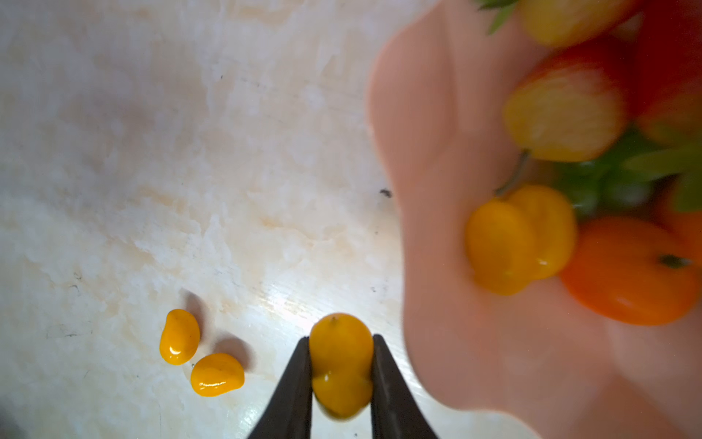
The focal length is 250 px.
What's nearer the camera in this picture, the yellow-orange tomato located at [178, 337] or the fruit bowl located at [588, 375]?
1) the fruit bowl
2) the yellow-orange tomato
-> 1)
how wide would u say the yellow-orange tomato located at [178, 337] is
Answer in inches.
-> 1.0 inches.
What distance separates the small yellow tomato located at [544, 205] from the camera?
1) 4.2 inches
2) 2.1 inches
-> 1)
